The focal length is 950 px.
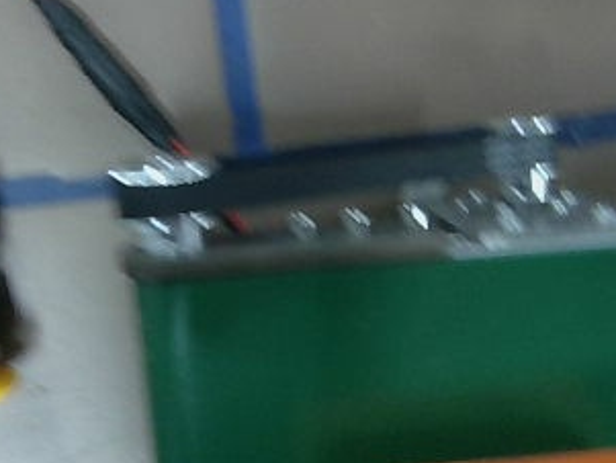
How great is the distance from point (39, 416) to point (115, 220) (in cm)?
7.5

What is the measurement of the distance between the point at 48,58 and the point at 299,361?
131 mm

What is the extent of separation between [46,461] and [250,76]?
15.2cm

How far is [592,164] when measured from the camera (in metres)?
0.332

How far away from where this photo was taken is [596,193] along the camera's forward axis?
1.092 ft

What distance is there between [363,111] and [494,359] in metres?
0.098

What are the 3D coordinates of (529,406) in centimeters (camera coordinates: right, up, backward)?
(6.1, -4.8, -26.8)

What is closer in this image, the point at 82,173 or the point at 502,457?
the point at 502,457

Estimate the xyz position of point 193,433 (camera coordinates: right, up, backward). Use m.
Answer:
(-0.033, -0.058, -0.274)

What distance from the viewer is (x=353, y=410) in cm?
26.6

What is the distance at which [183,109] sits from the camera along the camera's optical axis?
0.314 metres

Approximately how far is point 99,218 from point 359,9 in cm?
11.2

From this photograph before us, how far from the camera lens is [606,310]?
27.2cm

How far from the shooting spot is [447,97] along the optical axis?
32.3 centimetres

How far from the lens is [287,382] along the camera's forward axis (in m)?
0.268

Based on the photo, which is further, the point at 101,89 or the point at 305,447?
the point at 101,89

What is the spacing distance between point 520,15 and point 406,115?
0.050 m

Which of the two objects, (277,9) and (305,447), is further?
(277,9)

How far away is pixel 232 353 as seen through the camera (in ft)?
0.888

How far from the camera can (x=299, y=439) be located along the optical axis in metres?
0.269

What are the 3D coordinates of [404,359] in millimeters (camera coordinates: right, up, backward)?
(27, -36, -267)
